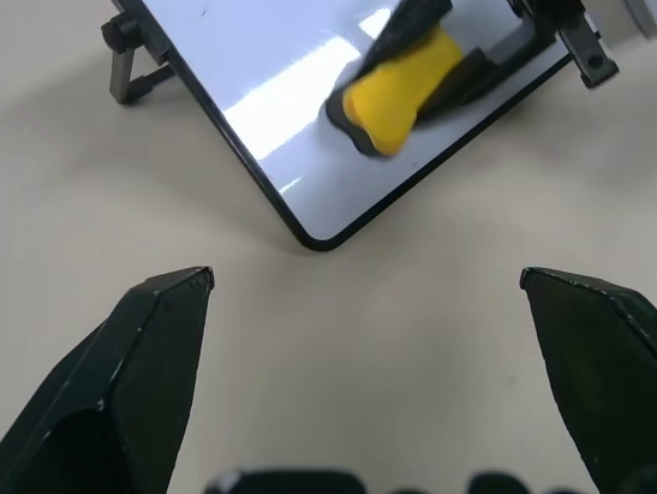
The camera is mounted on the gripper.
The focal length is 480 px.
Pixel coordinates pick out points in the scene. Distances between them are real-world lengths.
the point at (x=328, y=87) / the point at (x=316, y=90) distance: 0.006 meters
the point at (x=316, y=90) distance from lens: 0.201 meters
the point at (x=328, y=87) observed depth: 0.203 meters
the point at (x=174, y=411) depth from viewpoint: 0.078 meters
the point at (x=261, y=102) or the point at (x=626, y=343) in front: the point at (x=626, y=343)
distance between the point at (x=174, y=411) and the point at (x=118, y=73): 0.194 meters
the point at (x=96, y=385)/the point at (x=118, y=73) closer to camera: the point at (x=96, y=385)
